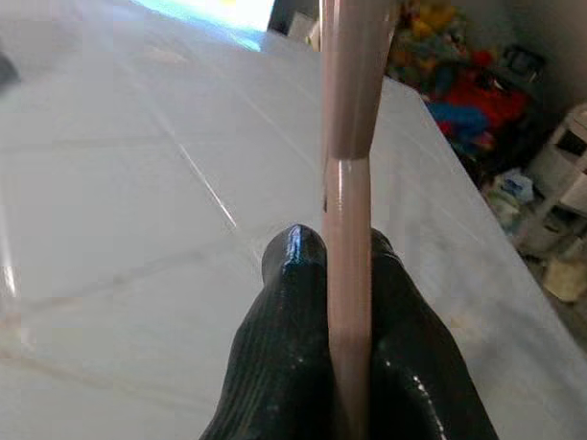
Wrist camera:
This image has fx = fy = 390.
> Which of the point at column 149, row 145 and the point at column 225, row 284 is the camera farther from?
That's the point at column 149, row 145.
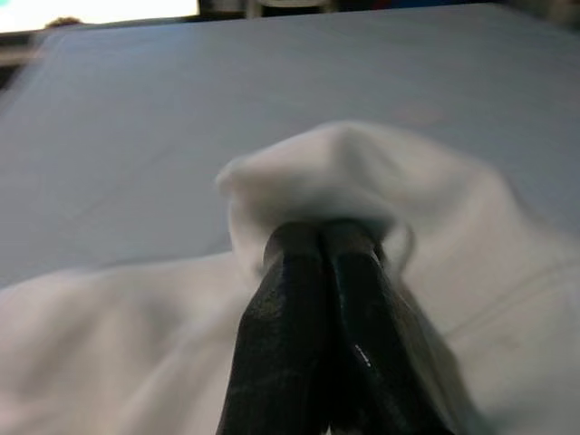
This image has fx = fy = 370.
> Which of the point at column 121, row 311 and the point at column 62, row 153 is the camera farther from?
That's the point at column 62, row 153.
